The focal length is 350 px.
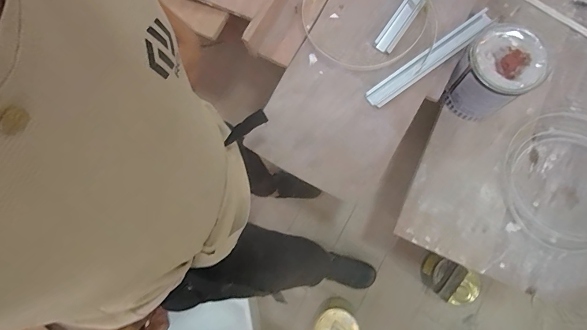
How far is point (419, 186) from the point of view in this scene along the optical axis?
3.004 ft

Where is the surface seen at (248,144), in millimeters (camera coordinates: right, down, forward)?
(-103, -49, 817)

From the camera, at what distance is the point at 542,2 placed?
96.0 centimetres

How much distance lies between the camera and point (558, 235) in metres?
0.834

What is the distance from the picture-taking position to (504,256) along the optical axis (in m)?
0.851

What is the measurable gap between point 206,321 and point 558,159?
129.1 centimetres

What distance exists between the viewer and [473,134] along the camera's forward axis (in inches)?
35.95

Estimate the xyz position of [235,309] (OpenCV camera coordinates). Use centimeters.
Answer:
(-22.1, 54.9, 140.3)

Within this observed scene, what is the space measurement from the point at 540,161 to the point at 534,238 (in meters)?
0.197

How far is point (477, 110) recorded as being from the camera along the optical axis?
838 millimetres

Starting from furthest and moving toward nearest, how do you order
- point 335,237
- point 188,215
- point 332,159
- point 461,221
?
1. point 335,237
2. point 461,221
3. point 332,159
4. point 188,215

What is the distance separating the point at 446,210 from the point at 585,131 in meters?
0.412

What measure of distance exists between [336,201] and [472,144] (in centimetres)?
71.1

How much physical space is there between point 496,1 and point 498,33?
11.15 inches

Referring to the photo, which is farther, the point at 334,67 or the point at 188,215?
the point at 334,67

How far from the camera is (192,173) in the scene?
0.416m

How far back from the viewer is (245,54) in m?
1.681

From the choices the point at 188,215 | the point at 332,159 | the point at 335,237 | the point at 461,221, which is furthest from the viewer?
the point at 335,237

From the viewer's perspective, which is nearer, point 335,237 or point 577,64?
point 577,64

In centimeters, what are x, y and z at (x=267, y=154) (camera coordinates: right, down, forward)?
(-5.8, -2.6, 80.8)

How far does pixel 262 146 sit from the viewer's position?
810 millimetres

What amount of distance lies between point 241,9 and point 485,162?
0.731m

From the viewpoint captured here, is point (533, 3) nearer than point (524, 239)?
No
